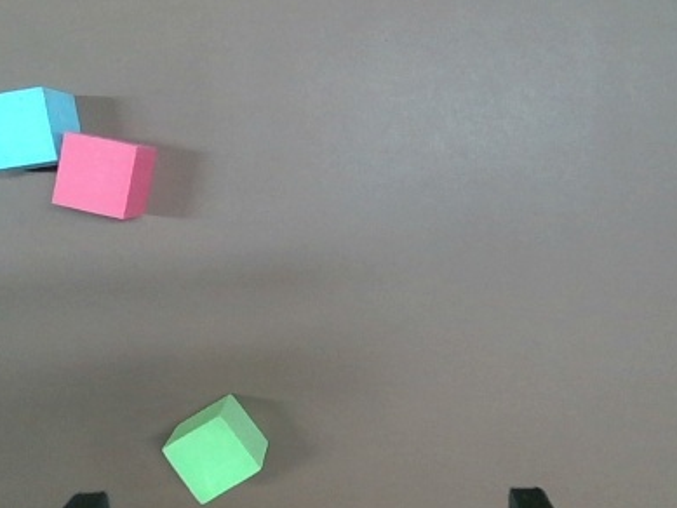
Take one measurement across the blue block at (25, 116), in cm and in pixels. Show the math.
Real size: about 6.2 cm
Endpoints: (21, 89), (34, 168)
Size in the image = sqrt((34 - 21)^2 + (168 - 89)^2) = 80 px
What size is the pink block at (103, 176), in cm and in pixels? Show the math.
Real size: about 7.3 cm
Endpoints: (57, 168), (150, 185)
Size in the image = sqrt((150 - 57)^2 + (185 - 168)^2) = 95 px
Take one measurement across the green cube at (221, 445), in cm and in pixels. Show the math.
Real size: about 7.4 cm
Endpoints: (179, 476), (253, 423)
Size in the image = sqrt((253 - 179)^2 + (476 - 423)^2) = 91 px
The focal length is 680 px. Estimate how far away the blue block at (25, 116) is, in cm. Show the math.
Depth = focal length * real size / size in the image = 680 * 6.2 / 80 = 52.7 cm
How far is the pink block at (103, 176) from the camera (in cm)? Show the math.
Depth = focal length * real size / size in the image = 680 * 7.3 / 95 = 52.3 cm
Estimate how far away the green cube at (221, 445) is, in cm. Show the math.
Depth = focal length * real size / size in the image = 680 * 7.4 / 91 = 55.3 cm
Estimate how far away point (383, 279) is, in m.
0.606
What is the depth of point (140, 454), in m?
0.623
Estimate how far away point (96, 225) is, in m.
0.599
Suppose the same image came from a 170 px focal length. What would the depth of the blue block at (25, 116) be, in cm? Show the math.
Depth = focal length * real size / size in the image = 170 * 6.2 / 80 = 13.2 cm
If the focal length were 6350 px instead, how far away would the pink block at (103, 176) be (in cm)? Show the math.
Depth = focal length * real size / size in the image = 6350 * 7.3 / 95 = 487.9 cm
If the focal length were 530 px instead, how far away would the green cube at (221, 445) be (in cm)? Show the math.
Depth = focal length * real size / size in the image = 530 * 7.4 / 91 = 43.1 cm
